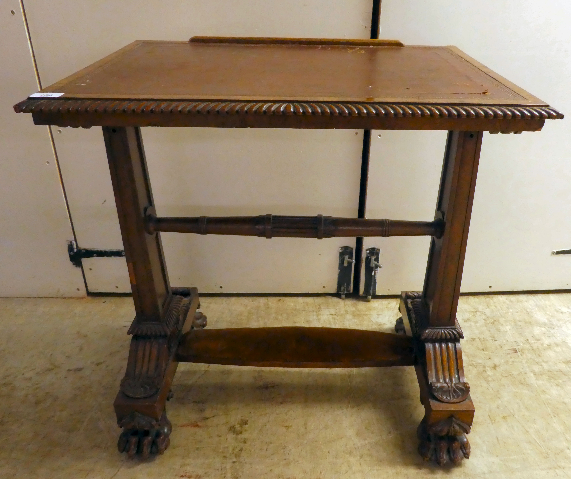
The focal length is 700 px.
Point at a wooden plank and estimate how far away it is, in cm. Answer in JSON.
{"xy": [295, 346], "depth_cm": 138.4}
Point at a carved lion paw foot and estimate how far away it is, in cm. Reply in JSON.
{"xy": [144, 435], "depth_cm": 129.5}
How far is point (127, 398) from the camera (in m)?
1.289
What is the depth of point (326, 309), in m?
1.723
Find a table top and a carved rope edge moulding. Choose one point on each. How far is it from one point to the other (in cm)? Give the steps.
Table top: at (284, 85), depth: about 109.4 cm
Carved rope edge moulding: at (293, 107), depth: about 101.7 cm
Gap across the image: about 5.1 cm
Depth gap = 109.4 - 101.7 = 7.7 cm
Total distance = sqrt(gap across the image^2 + depth gap^2) = sqrt(5.1^2 + 7.7^2) = 9.2 cm
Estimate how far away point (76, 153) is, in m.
1.597
